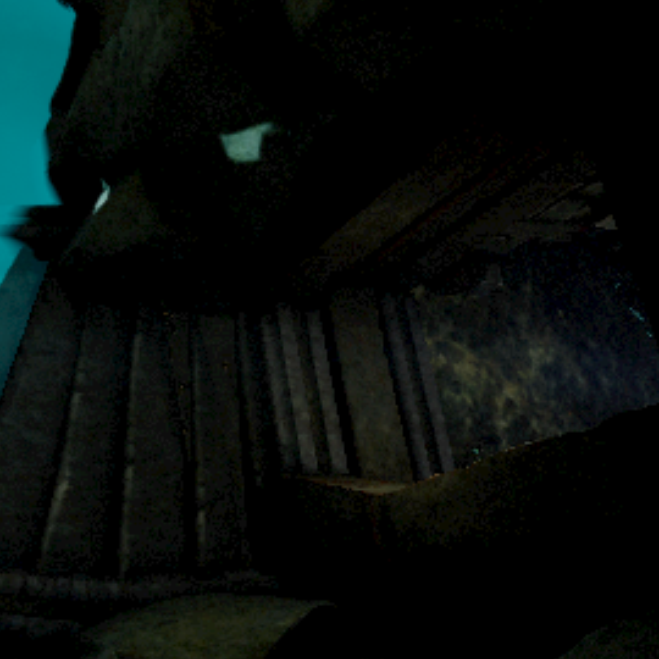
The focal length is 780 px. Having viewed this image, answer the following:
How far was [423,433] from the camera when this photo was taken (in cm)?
796

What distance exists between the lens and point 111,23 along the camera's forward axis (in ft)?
24.7

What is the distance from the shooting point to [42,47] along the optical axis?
33.0 feet

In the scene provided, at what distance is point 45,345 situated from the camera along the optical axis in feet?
24.9

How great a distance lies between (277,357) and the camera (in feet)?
24.3

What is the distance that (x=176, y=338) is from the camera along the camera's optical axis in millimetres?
7637

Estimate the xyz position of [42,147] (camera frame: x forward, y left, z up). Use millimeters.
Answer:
(8919, 3429, 2167)

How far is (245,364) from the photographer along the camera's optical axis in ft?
24.5

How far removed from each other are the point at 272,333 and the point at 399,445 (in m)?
1.62

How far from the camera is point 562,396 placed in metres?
9.42

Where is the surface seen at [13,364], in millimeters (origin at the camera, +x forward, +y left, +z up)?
(7363, 3138, -351)

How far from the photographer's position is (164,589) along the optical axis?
639 cm

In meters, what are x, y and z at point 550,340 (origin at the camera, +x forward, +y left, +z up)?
(9.77, -2.55, -0.13)
